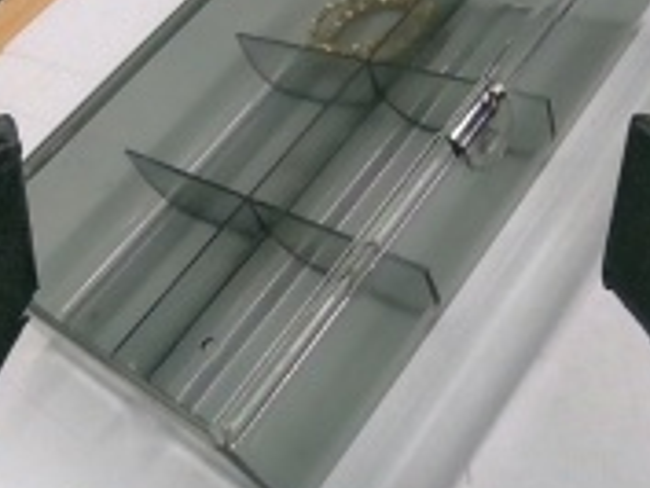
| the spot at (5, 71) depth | 383 mm |
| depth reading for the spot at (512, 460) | 181 mm |
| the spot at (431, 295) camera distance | 200 mm |
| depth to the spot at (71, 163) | 248 mm |
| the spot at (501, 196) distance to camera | 211 mm |
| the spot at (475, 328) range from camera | 205 mm |
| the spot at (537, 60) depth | 199 mm |
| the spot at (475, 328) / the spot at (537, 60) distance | 69 mm |
